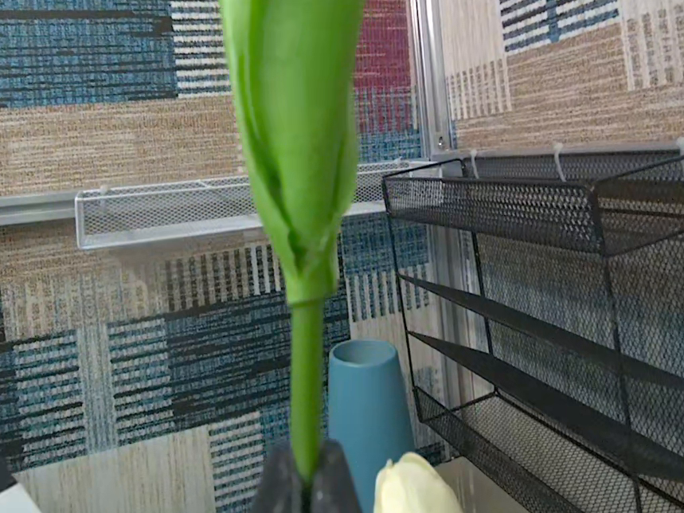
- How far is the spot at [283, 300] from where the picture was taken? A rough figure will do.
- approx. 0.75 metres
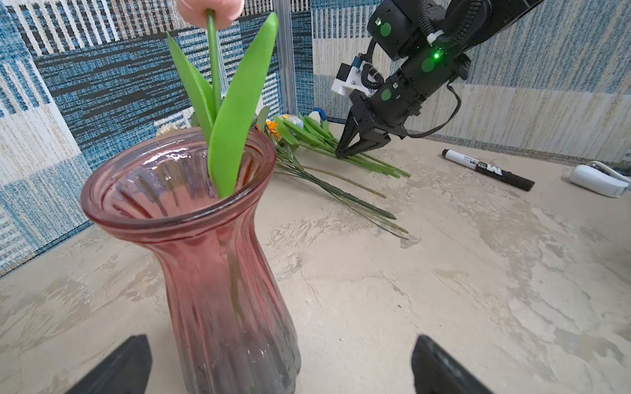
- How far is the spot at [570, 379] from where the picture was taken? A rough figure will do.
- approx. 0.27 metres
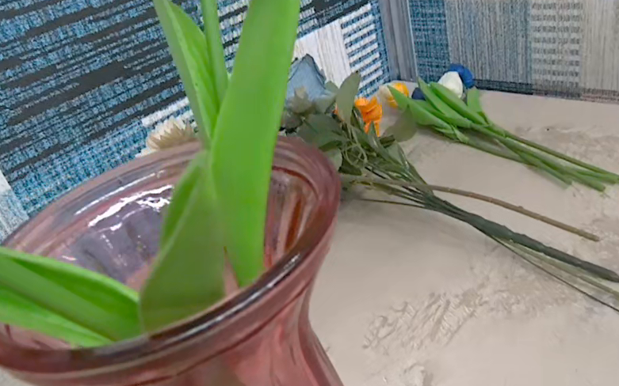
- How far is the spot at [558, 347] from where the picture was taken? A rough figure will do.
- approx. 0.34 metres
